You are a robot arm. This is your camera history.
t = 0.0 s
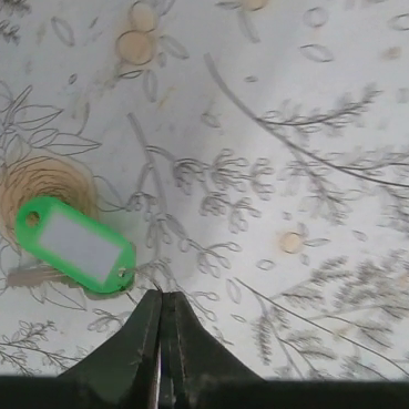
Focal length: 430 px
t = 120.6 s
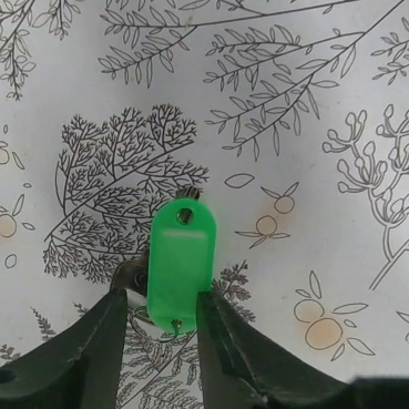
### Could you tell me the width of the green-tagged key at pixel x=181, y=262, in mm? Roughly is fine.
22 mm

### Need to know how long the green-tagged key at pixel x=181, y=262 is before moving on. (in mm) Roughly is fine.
51 mm

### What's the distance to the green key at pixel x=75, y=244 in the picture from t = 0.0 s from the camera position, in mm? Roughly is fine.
154 mm

